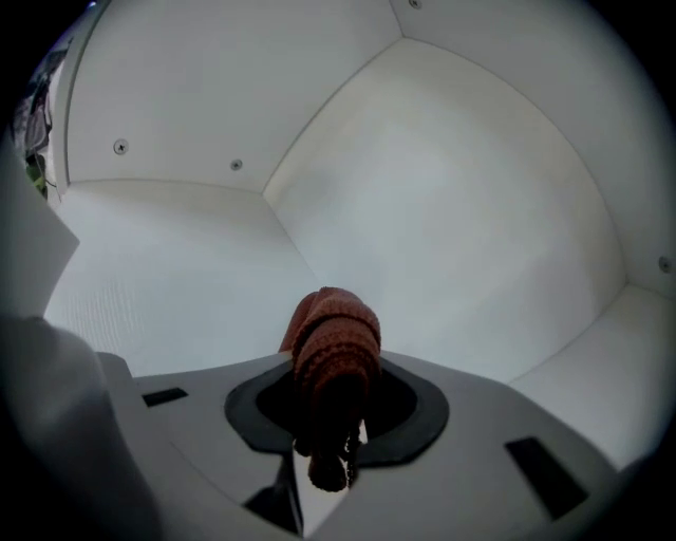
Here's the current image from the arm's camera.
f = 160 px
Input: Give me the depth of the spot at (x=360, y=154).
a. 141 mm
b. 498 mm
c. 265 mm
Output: a. 141 mm
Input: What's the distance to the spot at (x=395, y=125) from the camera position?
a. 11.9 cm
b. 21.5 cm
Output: a. 11.9 cm
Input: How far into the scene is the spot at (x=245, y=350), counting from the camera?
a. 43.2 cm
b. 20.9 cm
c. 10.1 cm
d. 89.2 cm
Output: c. 10.1 cm
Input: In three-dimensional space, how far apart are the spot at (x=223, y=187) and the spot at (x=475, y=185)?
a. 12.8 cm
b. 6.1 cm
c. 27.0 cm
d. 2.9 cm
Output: c. 27.0 cm
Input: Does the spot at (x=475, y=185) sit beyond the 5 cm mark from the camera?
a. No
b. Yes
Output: b. Yes
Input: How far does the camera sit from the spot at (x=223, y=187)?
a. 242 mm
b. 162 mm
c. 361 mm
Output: b. 162 mm
